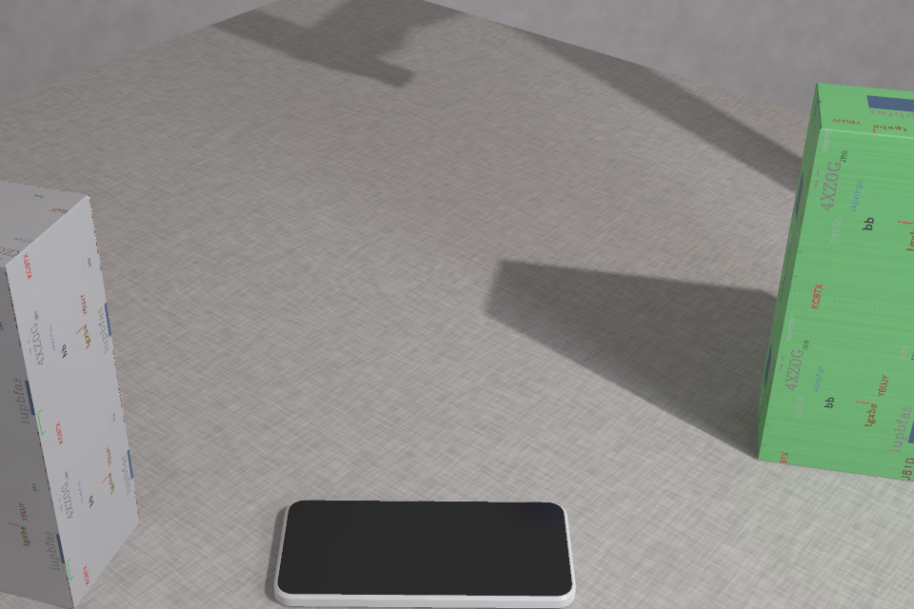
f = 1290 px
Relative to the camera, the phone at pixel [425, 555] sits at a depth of 26 inches.
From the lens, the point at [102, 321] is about 24 inches away.
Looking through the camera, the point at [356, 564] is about 26 inches away.
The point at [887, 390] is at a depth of 28 inches.
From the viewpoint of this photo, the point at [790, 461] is 29 inches away.
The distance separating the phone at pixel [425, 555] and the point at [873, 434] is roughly 10 inches.
